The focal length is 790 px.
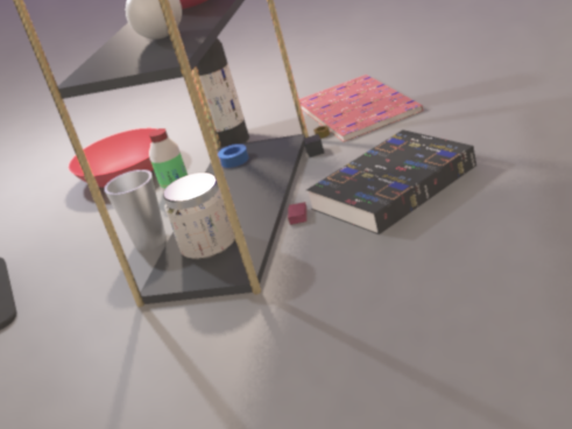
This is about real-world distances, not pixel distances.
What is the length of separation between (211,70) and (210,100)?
5.7 cm

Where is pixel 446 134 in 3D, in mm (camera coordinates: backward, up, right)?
(-1284, 131, 265)

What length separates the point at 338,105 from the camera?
4.842ft

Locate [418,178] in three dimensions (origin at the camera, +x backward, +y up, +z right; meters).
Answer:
(-1.108, 0.050, 0.188)

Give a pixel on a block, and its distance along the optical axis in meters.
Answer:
[313,146], 1.327 meters

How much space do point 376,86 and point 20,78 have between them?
1224 mm

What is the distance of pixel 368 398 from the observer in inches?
31.97

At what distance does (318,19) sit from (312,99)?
0.605 m

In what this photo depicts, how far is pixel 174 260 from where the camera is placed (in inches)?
44.25

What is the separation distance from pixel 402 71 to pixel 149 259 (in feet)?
2.283

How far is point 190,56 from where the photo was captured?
35.54 inches

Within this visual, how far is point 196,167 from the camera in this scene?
1421 mm

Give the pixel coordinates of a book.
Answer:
[392, 180]

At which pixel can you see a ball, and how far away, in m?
(149,12), 0.961 m

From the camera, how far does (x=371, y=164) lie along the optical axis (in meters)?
1.182

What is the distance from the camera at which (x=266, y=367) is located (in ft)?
2.933

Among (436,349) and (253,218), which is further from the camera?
(253,218)

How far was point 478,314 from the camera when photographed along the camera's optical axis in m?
0.880
